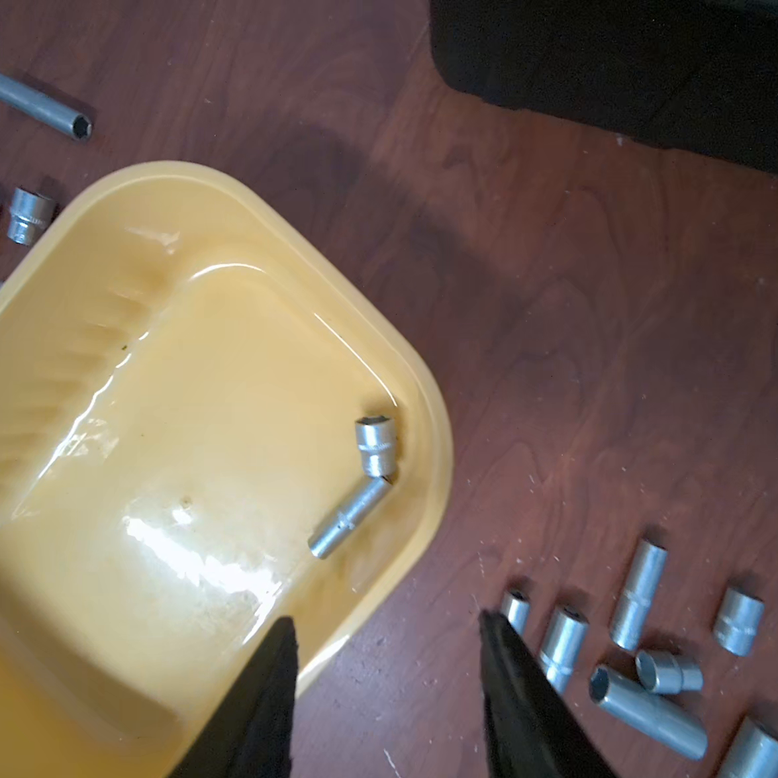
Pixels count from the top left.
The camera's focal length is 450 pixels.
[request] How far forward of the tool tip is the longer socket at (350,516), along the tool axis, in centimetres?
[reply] Close to 9.6 cm.
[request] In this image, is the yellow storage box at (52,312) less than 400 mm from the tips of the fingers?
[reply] yep
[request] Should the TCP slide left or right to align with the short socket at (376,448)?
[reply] I'm going with left.
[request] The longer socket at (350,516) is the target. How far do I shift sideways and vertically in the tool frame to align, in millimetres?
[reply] The gripper should go 23 mm left and 51 mm down.
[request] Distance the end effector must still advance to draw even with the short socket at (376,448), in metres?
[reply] 0.103 m along the approach axis.
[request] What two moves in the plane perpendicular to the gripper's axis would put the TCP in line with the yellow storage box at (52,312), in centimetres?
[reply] Go 13.6 cm left and 3.6 cm up.
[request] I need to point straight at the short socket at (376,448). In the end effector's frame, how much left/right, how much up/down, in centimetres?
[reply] To line the gripper up with the short socket at (376,448) in its own frame, it should move 1.1 cm left and 2.1 cm down.
